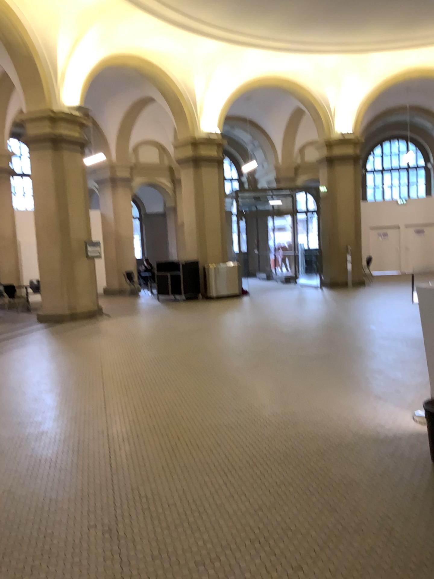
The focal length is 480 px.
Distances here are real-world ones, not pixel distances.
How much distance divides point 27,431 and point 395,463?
3.01m

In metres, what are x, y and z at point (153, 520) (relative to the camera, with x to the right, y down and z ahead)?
(-0.37, 1.32, 2.75)

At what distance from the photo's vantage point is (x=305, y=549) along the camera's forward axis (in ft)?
8.02

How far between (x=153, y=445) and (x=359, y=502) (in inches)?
64.9

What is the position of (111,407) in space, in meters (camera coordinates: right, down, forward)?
(-1.04, 1.16, 4.70)

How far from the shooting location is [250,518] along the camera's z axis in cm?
273

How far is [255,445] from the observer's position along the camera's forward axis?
12.1 feet

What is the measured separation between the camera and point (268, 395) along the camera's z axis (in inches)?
189

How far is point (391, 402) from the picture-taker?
4461mm

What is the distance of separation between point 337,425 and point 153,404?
5.77 feet

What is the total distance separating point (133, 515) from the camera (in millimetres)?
2811

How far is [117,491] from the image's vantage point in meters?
3.12

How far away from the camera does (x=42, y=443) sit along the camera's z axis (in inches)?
156

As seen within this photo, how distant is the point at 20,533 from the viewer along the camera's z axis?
270 centimetres

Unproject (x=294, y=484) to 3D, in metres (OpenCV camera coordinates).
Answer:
(0.48, 1.24, 3.07)
